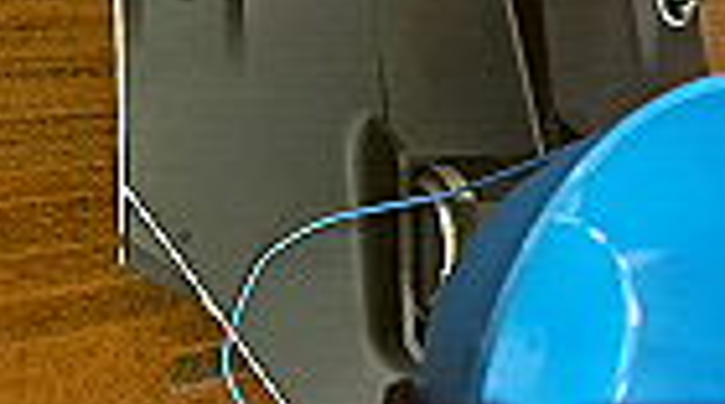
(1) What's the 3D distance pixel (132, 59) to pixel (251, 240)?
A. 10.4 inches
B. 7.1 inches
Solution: B
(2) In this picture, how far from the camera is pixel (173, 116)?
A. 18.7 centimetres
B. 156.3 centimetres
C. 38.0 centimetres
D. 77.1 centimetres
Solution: C
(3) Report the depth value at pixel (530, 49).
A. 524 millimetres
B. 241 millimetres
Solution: A
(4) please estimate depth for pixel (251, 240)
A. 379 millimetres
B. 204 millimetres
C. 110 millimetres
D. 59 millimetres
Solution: A
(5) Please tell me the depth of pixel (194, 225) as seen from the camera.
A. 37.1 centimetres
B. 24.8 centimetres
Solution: A
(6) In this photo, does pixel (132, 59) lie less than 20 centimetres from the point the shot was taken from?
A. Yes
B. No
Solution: B
